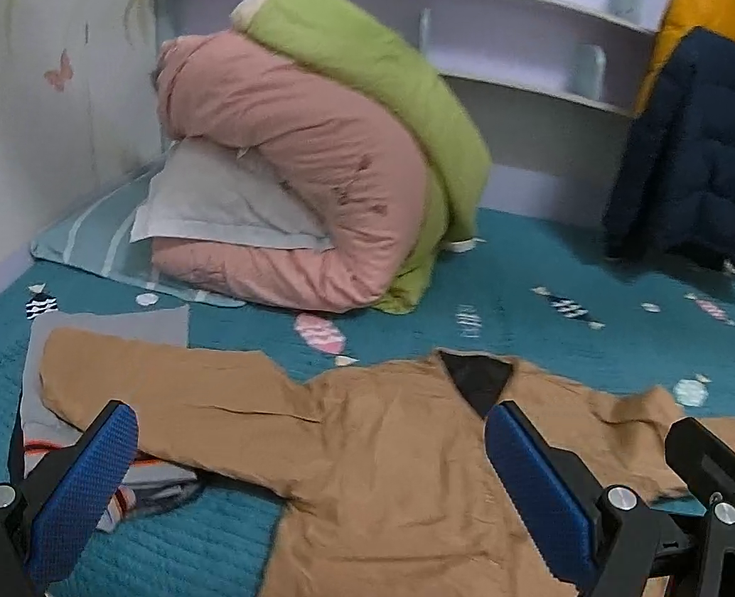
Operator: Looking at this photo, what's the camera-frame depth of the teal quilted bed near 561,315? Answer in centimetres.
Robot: 83.6 cm.
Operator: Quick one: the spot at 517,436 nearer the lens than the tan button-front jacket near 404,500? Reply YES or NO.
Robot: YES.
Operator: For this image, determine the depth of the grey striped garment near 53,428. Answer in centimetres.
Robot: 36.1 cm.
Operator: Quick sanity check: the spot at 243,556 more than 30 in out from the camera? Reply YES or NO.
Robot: NO.
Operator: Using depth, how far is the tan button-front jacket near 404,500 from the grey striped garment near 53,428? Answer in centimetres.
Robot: 39.6 cm.
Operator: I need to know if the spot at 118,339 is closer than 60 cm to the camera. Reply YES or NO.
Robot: YES.
